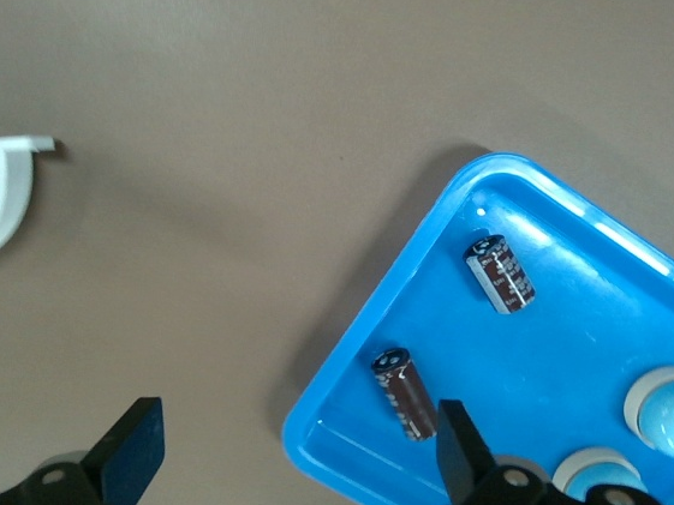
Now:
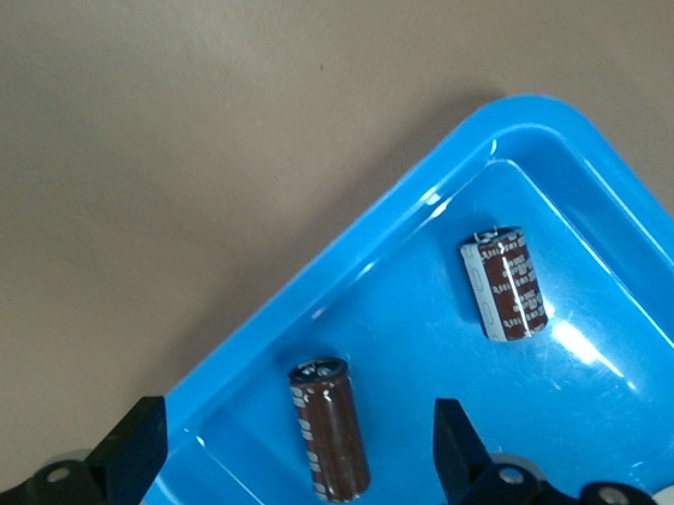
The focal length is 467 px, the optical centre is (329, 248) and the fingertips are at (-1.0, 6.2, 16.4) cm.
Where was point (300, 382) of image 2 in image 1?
[381, 371]
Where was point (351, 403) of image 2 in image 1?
[417, 375]
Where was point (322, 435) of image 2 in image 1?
[403, 401]
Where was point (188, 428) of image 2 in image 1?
[314, 418]
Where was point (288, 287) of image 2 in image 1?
[362, 312]
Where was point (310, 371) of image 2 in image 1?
[385, 361]
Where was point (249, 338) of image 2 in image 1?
[343, 354]
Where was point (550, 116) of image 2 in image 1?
[505, 163]
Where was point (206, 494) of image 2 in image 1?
[336, 456]
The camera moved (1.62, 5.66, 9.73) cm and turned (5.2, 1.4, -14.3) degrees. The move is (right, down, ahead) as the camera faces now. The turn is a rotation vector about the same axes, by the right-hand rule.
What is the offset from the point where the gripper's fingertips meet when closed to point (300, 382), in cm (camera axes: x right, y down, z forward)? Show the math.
In image 1: (381, 371)
Lens distortion: small
Corrected for the turn = (381, 371) rotated by (-5.2, -1.4, 14.3) degrees = (333, 425)
Disparity in y = 425 - 382 = 43 px
Pixels from centre = 425 - 248 = 177 px
Depth = (focal length * move down - pixels from centre * move ahead) / disparity = (467 * 5.66 - 177 * 9.73) / 43 = (2643.22 - 1722.21) / 43 = 921.01 / 43 = 21.4 cm
Right of the camera = (x - centre x) * depth / focal length = (300 - 329) * 21.4 / 467 = -1.3 cm
Down from the camera = (y - centre y) * depth / focal length = (382 - 248) * 21.4 / 467 = 6.1 cm
Offset = (right, down, depth) - fingertips = (-1.3, 6.1, 21.4) - (-1.0, 6.2, 16.4) = (-0.3, -0.1, 5.0) cm
Would closing now pinch that exact spot? no
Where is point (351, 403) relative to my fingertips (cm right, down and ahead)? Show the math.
In image 1: (417, 375)
Lens distortion: small
Corrected for the turn = (417, 375) rotated by (-5.2, -1.4, 14.3) degrees = (368, 438)
Disparity in y = 438 - 403 = 35 px
Pixels from centre = 438 - 248 = 190 px
Depth = (focal length * move down - pixels from centre * move ahead) / disparity = (467 * 5.66 - 190 * 9.73) / 35 = (2643.22 - 1848.7) / 35 = 794.52 / 35 = 22.7 cm
Right of the camera = (x - centre x) * depth / focal length = (351 - 329) * 22.7 / 467 = 1.1 cm
Down from the camera = (y - centre y) * depth / focal length = (403 - 248) * 22.7 / 467 = 7.5 cm
Offset = (right, down, depth) - fingertips = (1.1, 7.5, 22.7) - (-1.0, 6.2, 16.4) = (2.1, 1.3, 6.3) cm
Would closing now pinch that exact spot? no
